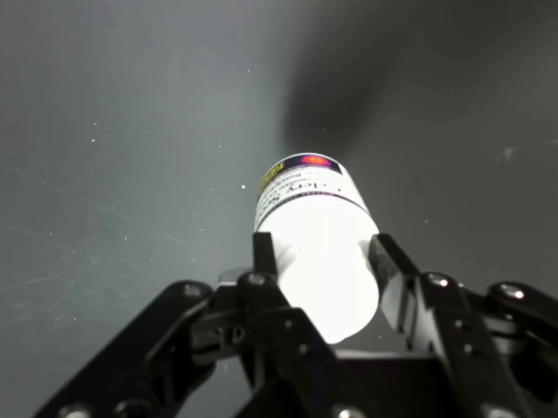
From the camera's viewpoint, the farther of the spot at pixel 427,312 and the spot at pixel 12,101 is the spot at pixel 12,101.
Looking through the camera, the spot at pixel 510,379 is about 8 centimetres away.
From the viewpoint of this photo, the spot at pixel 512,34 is 29 centimetres away.
